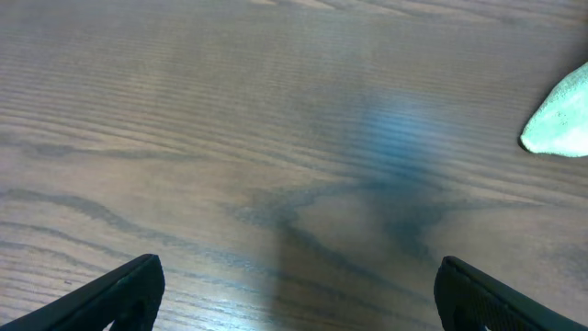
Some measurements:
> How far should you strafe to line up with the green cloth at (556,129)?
right by 19.6 cm
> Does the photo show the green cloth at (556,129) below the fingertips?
no
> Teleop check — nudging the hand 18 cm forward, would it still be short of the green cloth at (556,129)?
no
